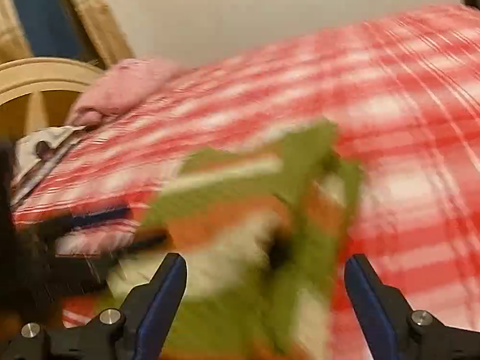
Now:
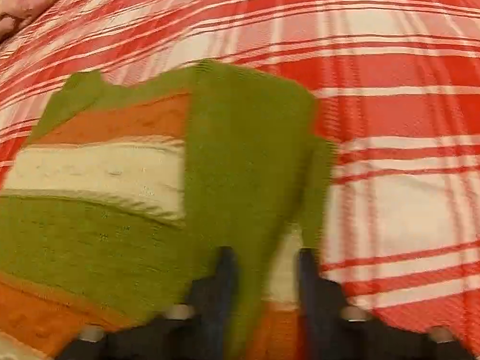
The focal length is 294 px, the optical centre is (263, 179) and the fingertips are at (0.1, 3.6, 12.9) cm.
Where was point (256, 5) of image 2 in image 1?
[310, 107]
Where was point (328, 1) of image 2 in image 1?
[356, 100]
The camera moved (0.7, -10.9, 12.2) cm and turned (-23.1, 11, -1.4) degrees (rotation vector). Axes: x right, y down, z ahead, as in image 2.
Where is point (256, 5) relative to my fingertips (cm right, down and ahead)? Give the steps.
Match in image 1: (310, 107)
Lens distortion: too large to triangulate
Depth by eye ≈ 25.5 cm
Right of the camera ≈ -0.8 cm
Down from the camera ≈ -17.3 cm
Offset = (right, down, depth) - fingertips = (-0.8, -17.3, 25.5) - (0.1, 3.6, 12.9) = (-0.9, -20.9, 12.6) cm
Between the fingers? no
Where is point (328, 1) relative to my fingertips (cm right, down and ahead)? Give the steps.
Match in image 1: (356, 100)
Lens distortion: too large to triangulate
Depth by eye ≈ 23.4 cm
Right of the camera ≈ 6.1 cm
Down from the camera ≈ -16.7 cm
Offset = (right, down, depth) - fingertips = (6.1, -16.7, 23.4) - (0.1, 3.6, 12.9) = (6.0, -20.3, 10.5) cm
Between the fingers? no
